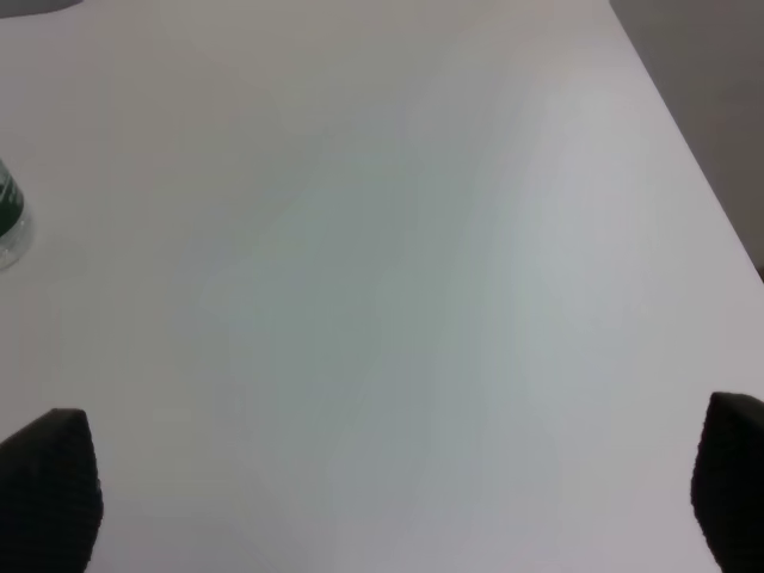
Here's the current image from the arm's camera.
**Question:** Figure out the distance from the fingertips to the bottle at <19, 245>. Answer in centimeters. A rough figure will do.
**Answer:** approx. 36 centimetres

